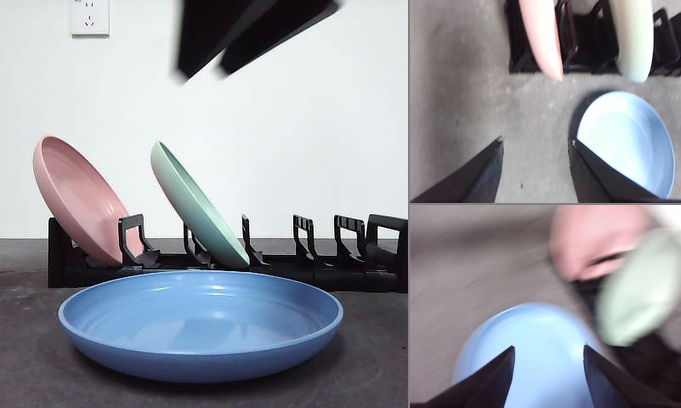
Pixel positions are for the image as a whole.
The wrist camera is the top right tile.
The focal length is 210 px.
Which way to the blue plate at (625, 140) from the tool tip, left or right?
right

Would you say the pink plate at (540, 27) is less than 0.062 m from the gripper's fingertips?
No.

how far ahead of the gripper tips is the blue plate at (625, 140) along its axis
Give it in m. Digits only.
0.220

